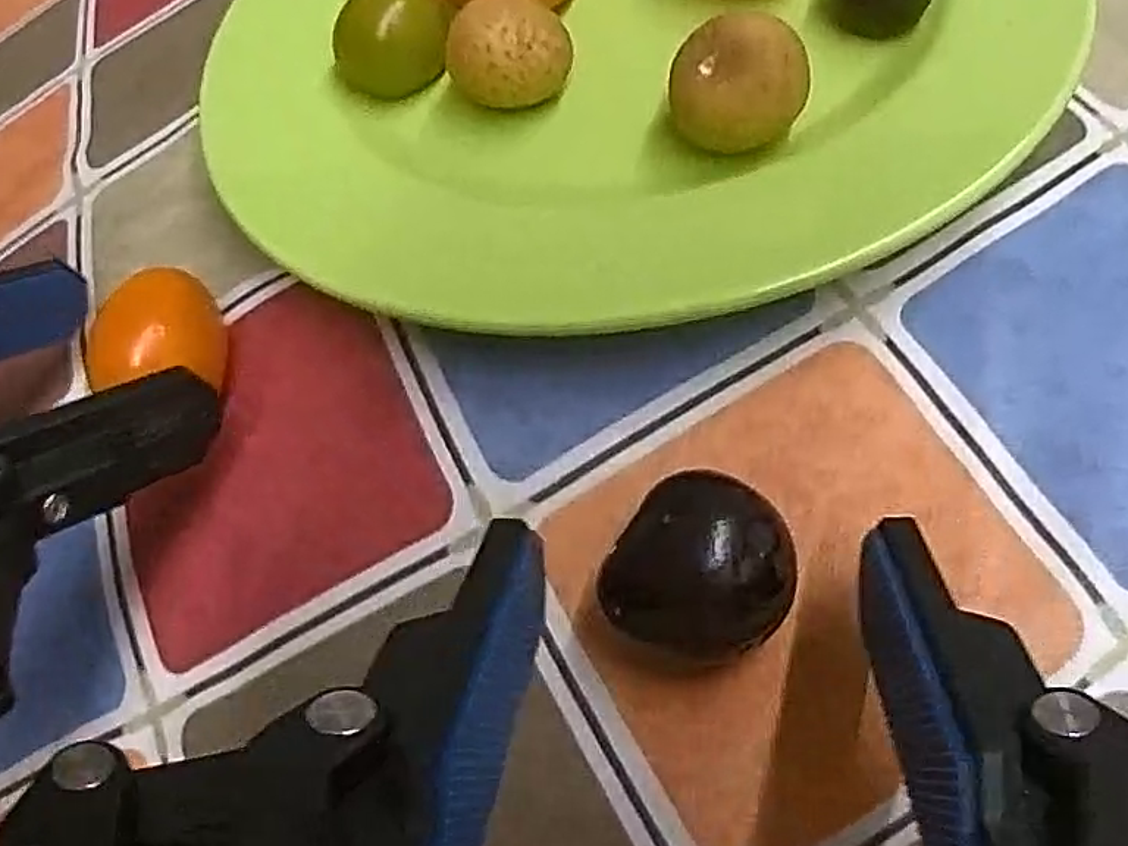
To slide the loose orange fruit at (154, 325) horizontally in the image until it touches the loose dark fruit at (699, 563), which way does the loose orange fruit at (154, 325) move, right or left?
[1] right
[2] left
1
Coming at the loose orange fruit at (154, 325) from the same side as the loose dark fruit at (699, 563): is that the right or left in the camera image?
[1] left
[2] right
2
